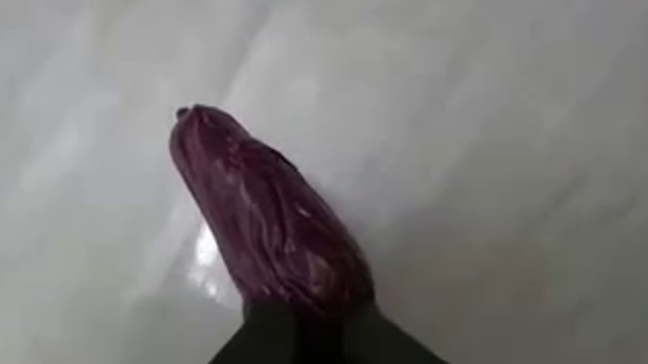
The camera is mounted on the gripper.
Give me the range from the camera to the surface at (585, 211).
The surface at (585, 211) sits about 5.5 inches away.
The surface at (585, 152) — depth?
Its depth is about 5.6 inches.
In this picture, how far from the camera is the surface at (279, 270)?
About 4.4 inches from the camera.
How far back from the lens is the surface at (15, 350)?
Somewhere near 5.5 inches.
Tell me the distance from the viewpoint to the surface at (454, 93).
Estimated at 5.7 inches.
